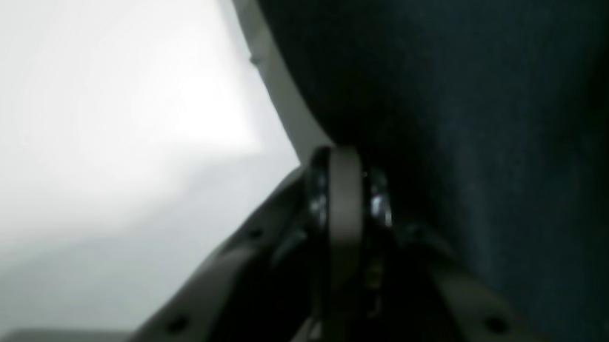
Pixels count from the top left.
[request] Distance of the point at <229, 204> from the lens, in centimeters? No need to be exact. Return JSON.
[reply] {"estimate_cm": 11}
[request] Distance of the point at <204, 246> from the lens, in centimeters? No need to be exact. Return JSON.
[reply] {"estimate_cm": 11}
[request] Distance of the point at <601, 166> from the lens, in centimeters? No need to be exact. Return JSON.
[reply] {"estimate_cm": 14}
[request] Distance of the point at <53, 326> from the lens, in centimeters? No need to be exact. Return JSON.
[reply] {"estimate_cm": 10}
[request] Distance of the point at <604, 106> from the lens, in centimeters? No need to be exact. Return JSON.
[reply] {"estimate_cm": 15}
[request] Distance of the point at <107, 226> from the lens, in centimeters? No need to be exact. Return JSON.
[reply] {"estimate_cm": 10}
